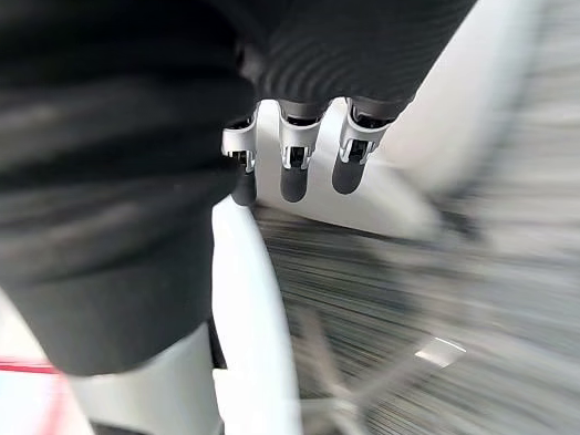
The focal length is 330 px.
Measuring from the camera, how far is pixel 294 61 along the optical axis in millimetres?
64

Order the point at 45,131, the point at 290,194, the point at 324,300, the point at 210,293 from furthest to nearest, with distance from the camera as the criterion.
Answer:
the point at 324,300, the point at 290,194, the point at 210,293, the point at 45,131

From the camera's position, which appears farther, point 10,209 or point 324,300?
point 324,300

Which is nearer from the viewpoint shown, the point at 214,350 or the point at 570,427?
the point at 214,350

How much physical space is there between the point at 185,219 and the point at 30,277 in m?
0.02

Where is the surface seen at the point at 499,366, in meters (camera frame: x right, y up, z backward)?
(0.332, -0.238, -0.554)

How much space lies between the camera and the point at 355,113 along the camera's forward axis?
116 millimetres

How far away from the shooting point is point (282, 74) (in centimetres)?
6.8

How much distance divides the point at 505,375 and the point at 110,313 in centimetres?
65.7

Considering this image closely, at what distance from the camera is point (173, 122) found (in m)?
0.05

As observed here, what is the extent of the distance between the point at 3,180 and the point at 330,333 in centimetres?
81.9

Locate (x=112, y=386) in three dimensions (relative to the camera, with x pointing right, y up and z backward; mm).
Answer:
(-29, -27, -53)

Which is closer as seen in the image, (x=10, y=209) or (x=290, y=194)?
(x=10, y=209)

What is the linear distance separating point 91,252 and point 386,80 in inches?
2.59

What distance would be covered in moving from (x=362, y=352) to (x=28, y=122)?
78.2cm

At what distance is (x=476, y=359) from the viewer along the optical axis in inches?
22.85

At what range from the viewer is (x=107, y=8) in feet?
0.12

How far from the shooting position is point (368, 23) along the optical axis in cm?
5.7

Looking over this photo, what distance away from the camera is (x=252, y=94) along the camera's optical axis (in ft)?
0.20

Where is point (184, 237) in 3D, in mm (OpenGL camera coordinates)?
(-17, -3, -53)

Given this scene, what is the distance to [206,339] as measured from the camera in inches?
2.45

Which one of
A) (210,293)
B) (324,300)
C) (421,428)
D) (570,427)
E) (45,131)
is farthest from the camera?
(324,300)

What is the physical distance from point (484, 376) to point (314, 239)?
18.60 inches
